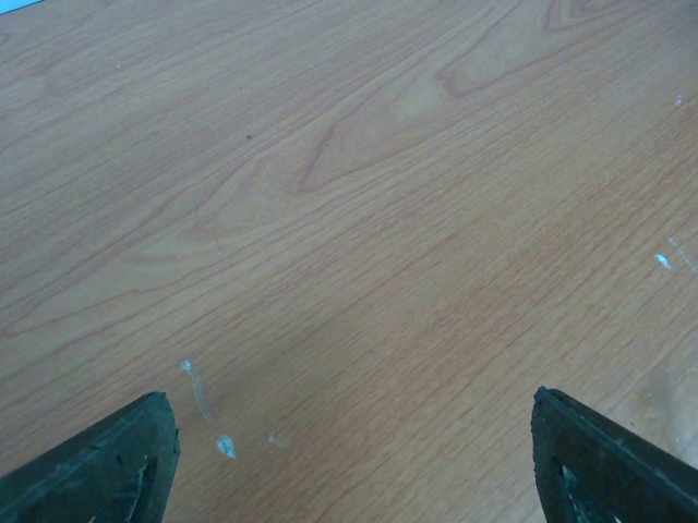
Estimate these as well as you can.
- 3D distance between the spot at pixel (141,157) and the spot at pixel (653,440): 25 centimeters.
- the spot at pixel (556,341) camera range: 18 centimeters.
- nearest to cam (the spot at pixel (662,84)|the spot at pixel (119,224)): The spot at pixel (119,224).
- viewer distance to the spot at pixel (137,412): 8 centimeters.
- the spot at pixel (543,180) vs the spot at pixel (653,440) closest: The spot at pixel (653,440).
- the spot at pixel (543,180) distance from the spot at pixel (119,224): 21 centimeters.
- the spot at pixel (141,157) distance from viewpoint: 21 centimeters.
